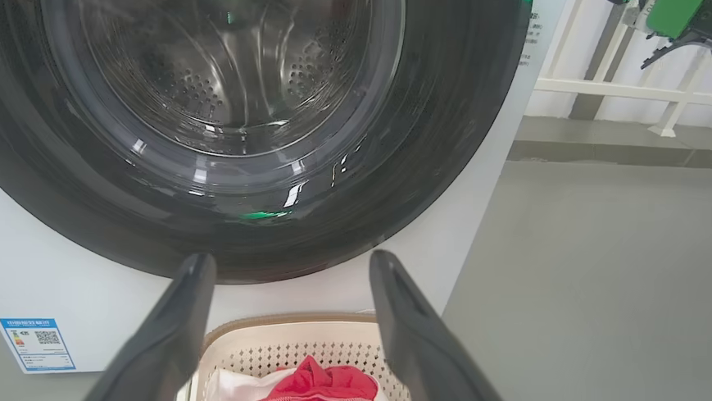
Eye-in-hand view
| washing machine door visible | Yep |
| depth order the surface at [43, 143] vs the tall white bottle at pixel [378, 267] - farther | Tall white bottle not visible |
